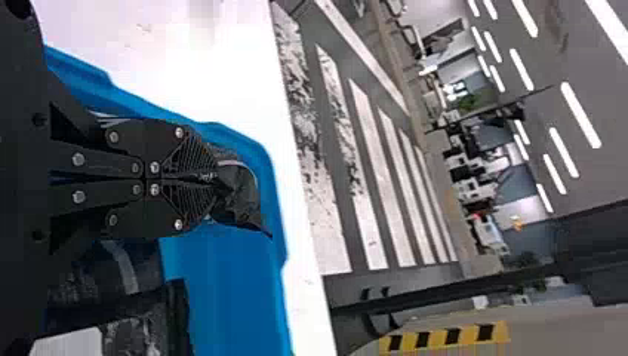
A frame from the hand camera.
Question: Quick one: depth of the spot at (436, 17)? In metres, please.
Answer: 7.05 metres.

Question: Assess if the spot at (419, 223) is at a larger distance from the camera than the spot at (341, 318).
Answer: Yep.

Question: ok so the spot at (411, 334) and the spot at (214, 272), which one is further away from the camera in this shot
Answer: The spot at (411, 334).

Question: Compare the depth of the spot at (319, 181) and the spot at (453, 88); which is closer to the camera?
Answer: The spot at (319, 181).

